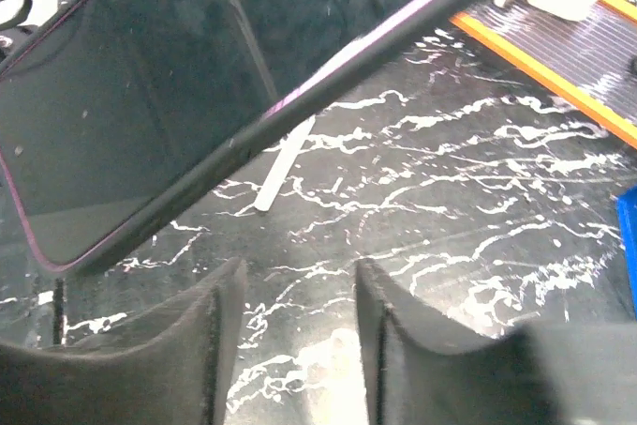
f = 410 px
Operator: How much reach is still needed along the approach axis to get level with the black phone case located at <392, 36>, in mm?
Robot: 9 millimeters
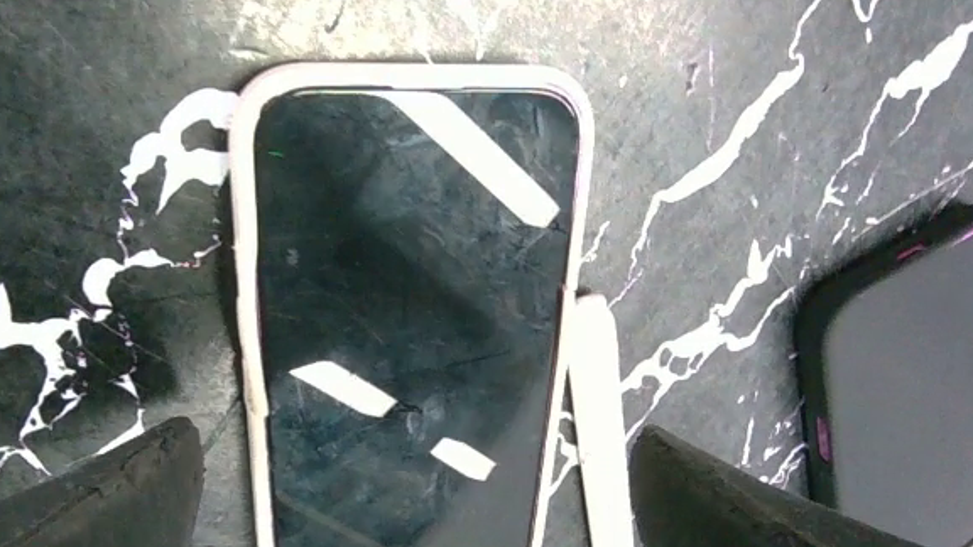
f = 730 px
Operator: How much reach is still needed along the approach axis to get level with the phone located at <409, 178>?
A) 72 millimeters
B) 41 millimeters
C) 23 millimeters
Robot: B) 41 millimeters
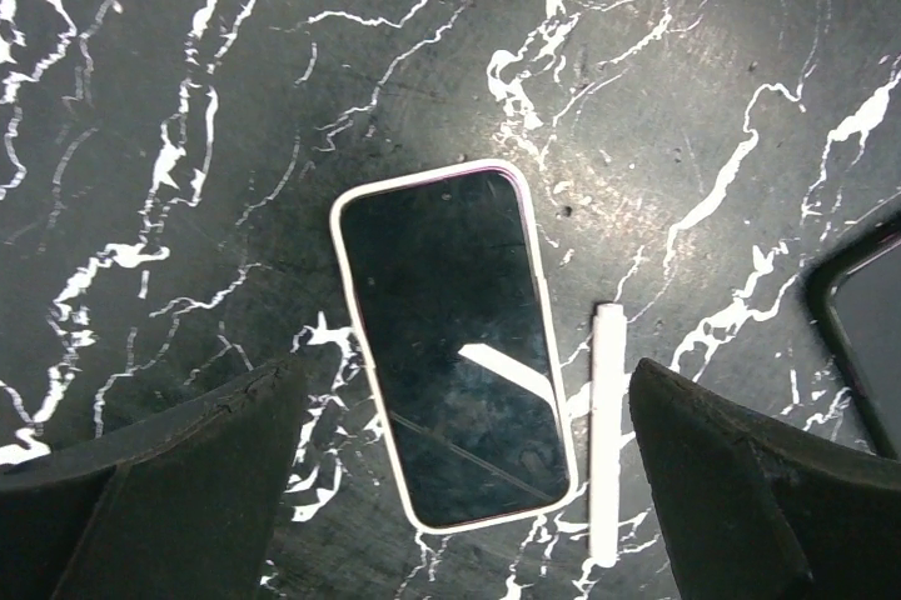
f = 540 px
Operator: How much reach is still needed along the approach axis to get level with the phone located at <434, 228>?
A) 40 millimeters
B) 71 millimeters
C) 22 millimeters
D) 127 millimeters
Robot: B) 71 millimeters
